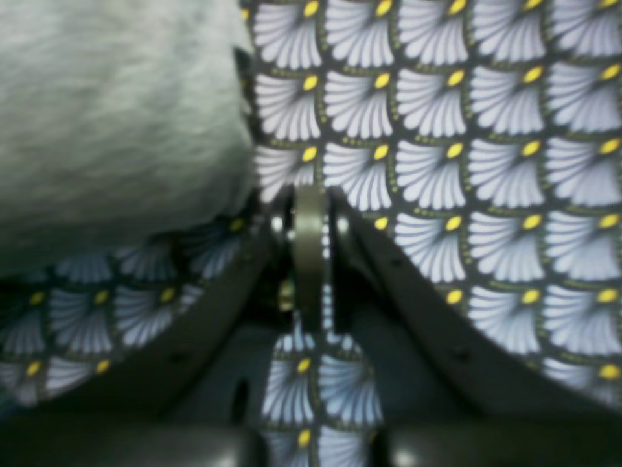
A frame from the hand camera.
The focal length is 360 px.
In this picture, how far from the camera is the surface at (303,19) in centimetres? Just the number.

13.8

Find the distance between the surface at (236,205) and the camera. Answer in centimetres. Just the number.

13.5

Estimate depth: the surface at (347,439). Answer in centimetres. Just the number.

13.6

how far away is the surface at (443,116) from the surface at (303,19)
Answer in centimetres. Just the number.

6.6

